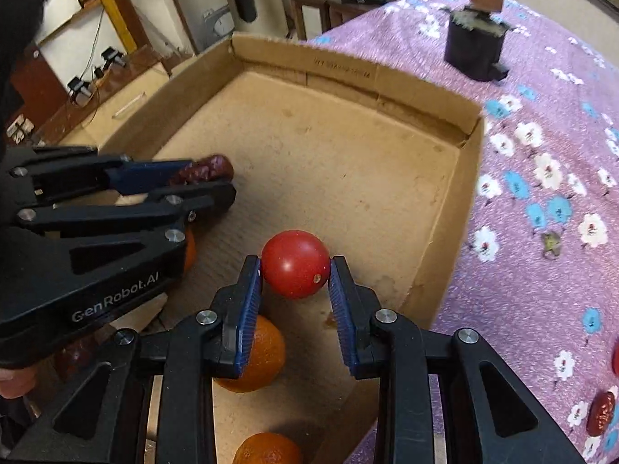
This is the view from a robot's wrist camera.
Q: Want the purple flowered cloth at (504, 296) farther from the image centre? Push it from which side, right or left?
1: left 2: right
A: 1
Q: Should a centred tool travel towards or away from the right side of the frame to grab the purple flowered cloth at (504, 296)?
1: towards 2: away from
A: 1
